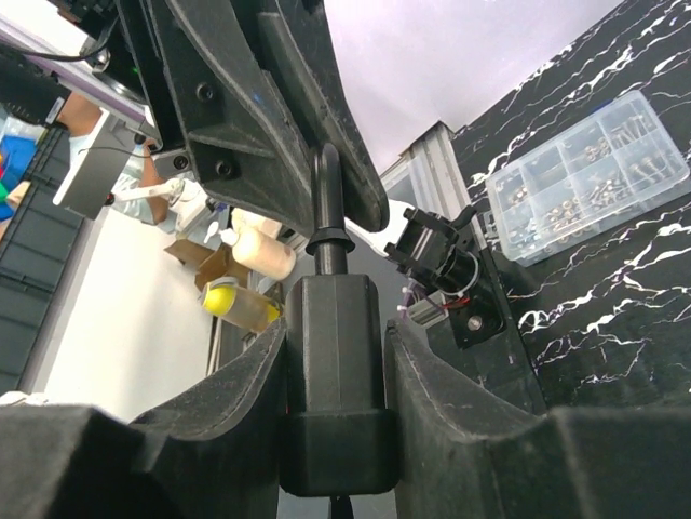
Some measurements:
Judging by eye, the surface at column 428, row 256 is 547mm from the camera.
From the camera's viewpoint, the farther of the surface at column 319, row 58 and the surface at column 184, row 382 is the surface at column 184, row 382.
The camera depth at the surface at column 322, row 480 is 99mm.
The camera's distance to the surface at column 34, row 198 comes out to 2353mm.
